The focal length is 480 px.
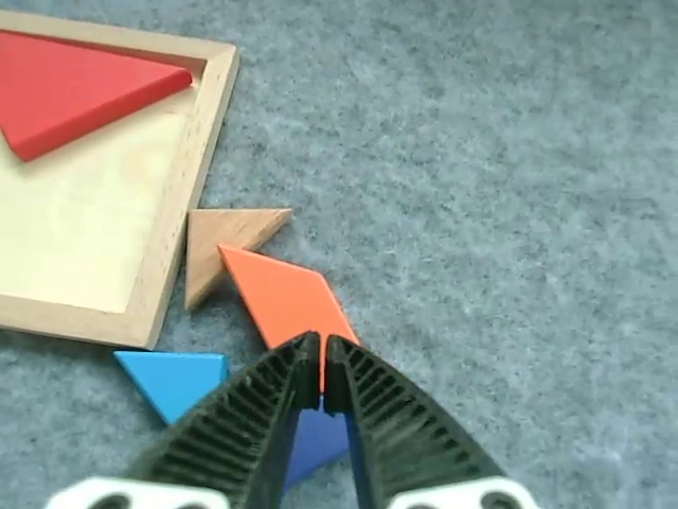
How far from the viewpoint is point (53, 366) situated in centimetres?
15.1

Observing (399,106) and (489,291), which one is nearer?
(489,291)

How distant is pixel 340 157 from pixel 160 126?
0.069 meters

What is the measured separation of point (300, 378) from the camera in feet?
0.369

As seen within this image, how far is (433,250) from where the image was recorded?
17.3cm

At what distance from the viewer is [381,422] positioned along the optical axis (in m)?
0.094

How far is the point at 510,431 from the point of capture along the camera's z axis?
0.152 metres

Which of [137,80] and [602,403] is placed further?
[137,80]

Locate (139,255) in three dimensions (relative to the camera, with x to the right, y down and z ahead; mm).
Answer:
(-73, 0, 163)

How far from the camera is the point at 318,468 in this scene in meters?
0.137

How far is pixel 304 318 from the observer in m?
0.147

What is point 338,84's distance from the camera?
0.198 m

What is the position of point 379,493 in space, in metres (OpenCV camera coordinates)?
(0.004, 0.038, 0.076)

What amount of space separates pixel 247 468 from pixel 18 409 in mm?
107

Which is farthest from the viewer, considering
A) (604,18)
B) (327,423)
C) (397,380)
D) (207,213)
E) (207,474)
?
(604,18)

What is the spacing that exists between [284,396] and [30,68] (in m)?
0.166

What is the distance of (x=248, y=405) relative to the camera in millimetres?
96

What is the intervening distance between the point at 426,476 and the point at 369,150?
13.2 cm

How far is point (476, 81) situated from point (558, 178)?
0.054 meters

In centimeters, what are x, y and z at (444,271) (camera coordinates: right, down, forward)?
(3.3, 0.6, 17.0)

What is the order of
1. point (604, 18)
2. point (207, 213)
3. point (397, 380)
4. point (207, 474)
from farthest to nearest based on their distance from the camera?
point (604, 18) > point (207, 213) > point (397, 380) > point (207, 474)

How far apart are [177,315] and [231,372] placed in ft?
0.088

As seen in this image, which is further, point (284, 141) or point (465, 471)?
point (284, 141)
